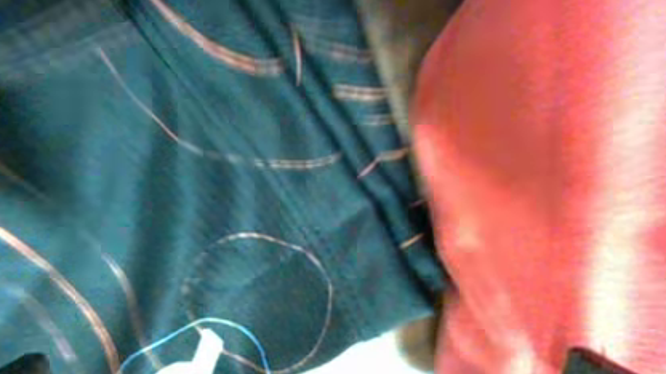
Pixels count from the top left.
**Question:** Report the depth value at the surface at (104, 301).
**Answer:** 5.0 in

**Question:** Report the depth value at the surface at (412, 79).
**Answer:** 4.6 in

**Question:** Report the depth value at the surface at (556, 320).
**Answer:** 3.8 in

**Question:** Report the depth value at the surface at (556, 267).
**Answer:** 3.7 in

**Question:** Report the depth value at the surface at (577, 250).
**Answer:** 3.6 in

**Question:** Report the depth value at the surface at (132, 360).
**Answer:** 5.5 in

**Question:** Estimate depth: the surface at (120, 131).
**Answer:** 4.2 in

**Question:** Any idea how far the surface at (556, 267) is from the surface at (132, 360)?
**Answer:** 4.4 in

